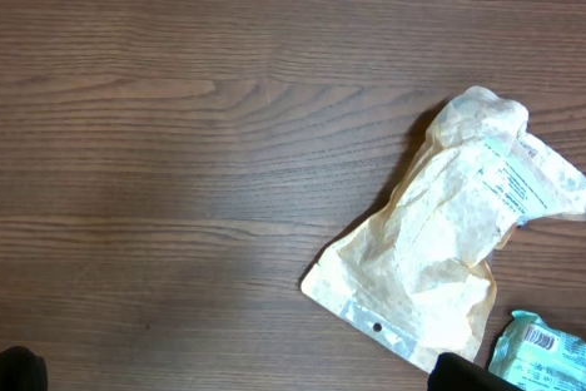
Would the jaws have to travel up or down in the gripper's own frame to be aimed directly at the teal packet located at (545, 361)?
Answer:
down
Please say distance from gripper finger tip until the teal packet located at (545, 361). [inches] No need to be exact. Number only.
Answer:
15
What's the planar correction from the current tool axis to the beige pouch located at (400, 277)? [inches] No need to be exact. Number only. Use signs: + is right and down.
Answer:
(5, 4)
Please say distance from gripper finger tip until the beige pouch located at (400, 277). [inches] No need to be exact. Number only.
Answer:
11
